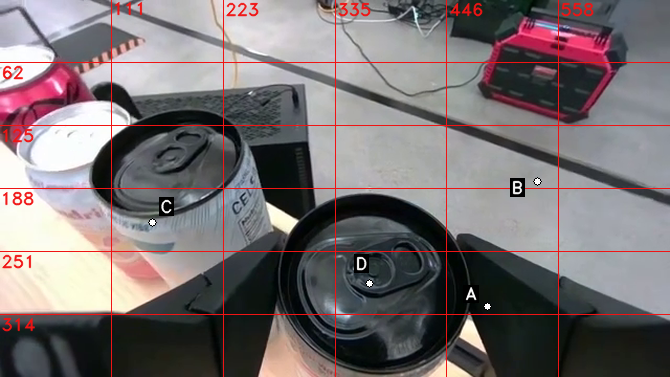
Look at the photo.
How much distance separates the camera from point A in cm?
Approximately 8.7cm.

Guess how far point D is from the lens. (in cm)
Point D sits about 9.3cm away.

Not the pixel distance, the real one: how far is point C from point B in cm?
Approximately 162.1cm.

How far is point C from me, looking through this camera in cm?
11.2cm from the camera.

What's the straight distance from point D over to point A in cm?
That's roughly 3.1cm.

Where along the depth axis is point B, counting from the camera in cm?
Looks like 145.0cm.

